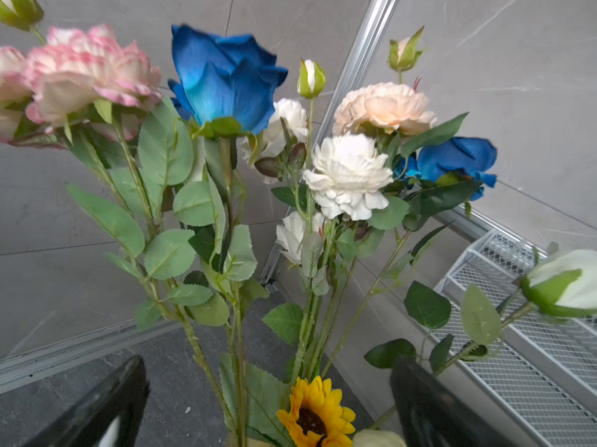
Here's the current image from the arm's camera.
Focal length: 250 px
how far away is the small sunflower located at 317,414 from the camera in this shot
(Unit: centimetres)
About 24.3 centimetres
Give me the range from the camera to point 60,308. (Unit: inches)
About 16.2 inches
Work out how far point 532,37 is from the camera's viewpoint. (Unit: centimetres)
About 36.2 centimetres
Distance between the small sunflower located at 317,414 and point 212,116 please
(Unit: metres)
About 0.260 metres
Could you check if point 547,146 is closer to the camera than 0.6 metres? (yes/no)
Yes
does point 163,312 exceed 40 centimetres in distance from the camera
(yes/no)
No
